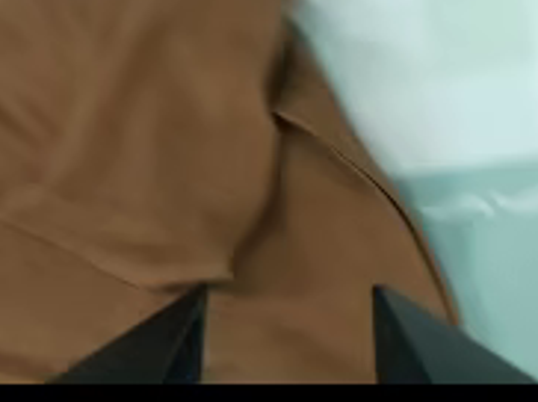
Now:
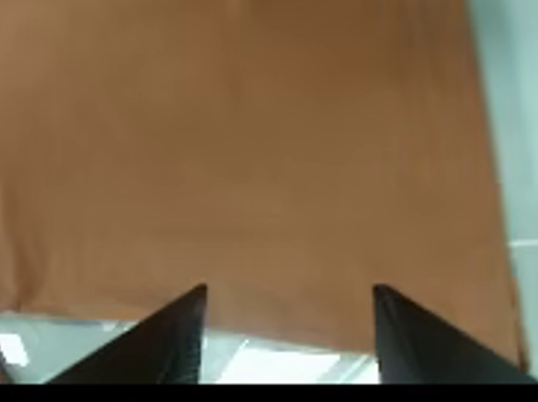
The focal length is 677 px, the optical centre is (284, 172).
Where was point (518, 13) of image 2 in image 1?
[487, 281]
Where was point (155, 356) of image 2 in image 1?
on the gripper
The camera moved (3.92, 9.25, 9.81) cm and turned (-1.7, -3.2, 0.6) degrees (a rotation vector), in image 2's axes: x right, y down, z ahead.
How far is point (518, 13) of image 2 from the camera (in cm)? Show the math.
Same point in image 1: (487, 281)
Lens distortion: small
Corrected for the turn = (487, 281) rotated by (1.7, 3.2, -0.6) degrees = (529, 260)
Disparity in y = 260 - 13 = 247 px
Pixels from centre = 260 - 172 = 88 px
Depth = (focal length · move down - pixels from centre · move ahead) / disparity = (677 · 9.25 - 88 · 9.81) / 247 = (6262.25 - 863.28) / 247 = 5398.97 / 247 = 21.9 cm
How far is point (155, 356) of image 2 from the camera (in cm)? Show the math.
Same point in image 1: it moves with the camera, so can't triangulate
Depth ≈ 14.2 cm
